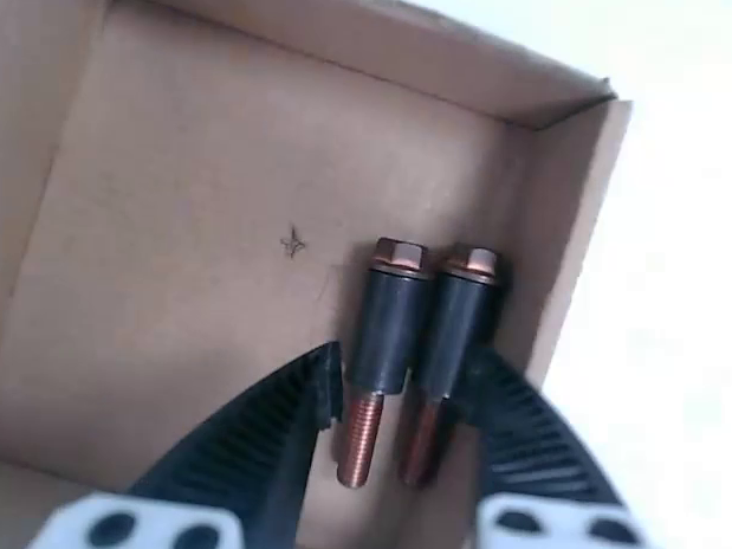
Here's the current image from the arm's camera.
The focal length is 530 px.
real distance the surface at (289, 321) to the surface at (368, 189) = 0.046 metres
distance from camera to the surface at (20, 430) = 0.163 metres
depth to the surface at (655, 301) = 0.164 metres
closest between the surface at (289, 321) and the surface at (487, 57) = The surface at (487, 57)
